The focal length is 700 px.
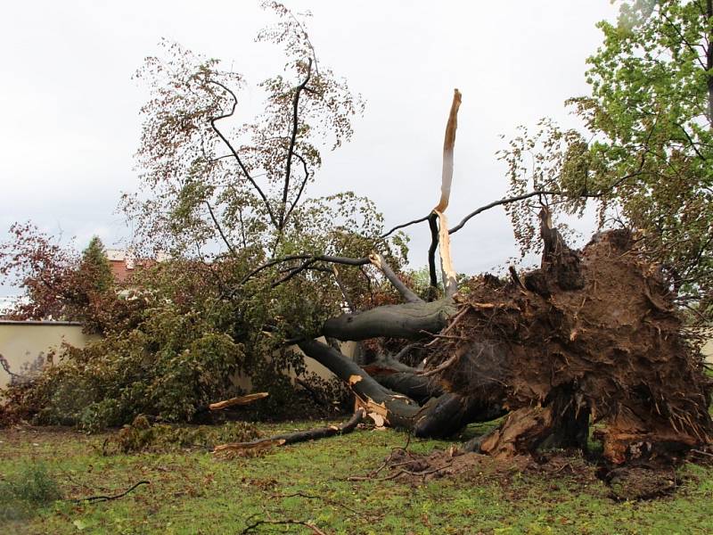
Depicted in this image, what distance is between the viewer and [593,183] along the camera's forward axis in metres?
9.74

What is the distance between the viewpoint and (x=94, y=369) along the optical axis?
8789 millimetres

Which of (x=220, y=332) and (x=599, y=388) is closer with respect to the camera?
(x=599, y=388)

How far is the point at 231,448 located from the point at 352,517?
275 cm

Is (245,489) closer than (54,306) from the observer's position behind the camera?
Yes

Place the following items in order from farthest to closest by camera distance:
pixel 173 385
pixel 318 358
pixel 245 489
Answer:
pixel 318 358
pixel 173 385
pixel 245 489

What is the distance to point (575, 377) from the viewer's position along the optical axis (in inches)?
227

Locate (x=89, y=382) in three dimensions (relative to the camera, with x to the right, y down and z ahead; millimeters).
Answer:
(-3402, 1460, 8922)

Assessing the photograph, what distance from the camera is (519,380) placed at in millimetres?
5988

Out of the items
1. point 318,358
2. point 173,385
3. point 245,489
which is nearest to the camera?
point 245,489

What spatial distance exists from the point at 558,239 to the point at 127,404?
19.2 feet

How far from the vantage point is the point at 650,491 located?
506 centimetres

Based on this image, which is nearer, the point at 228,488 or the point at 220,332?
the point at 228,488

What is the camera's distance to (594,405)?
18.8 feet

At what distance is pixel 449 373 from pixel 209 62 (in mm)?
7771

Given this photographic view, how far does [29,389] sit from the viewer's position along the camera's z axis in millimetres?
9562

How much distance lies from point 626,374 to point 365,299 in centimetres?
591

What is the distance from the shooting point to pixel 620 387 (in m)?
5.73

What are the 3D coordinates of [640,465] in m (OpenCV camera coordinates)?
(2.27, 1.58, 5.60)

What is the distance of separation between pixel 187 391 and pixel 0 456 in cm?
239

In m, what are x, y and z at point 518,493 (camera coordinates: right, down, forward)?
(1.19, 1.66, 5.14)

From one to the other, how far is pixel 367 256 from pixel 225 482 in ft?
17.7

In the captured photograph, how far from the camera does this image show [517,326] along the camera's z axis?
5.98 m
